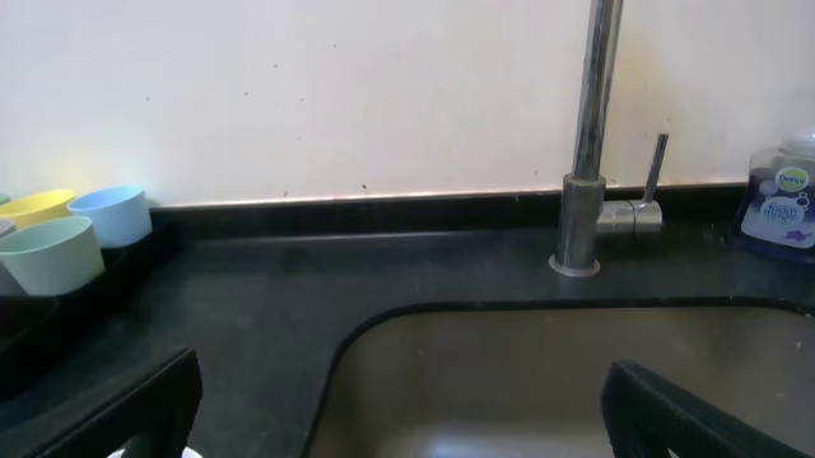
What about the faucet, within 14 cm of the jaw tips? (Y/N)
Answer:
N
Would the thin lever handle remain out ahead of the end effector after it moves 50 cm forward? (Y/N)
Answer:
N
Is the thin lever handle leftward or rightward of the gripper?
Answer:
Right, no doubt.
